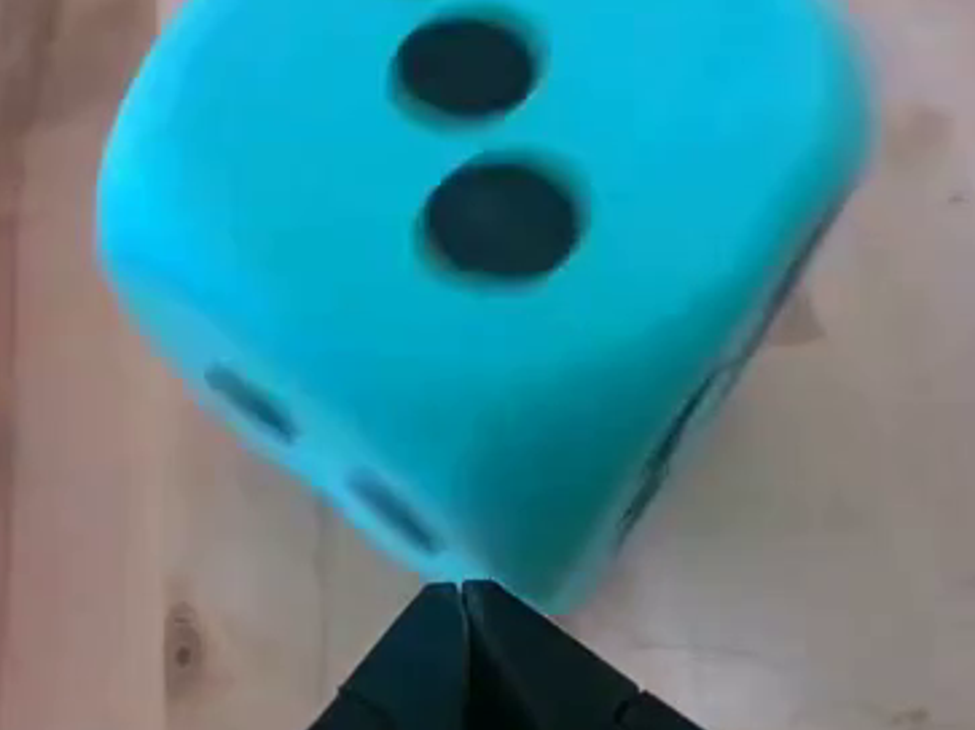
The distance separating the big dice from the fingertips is 5.2 cm.
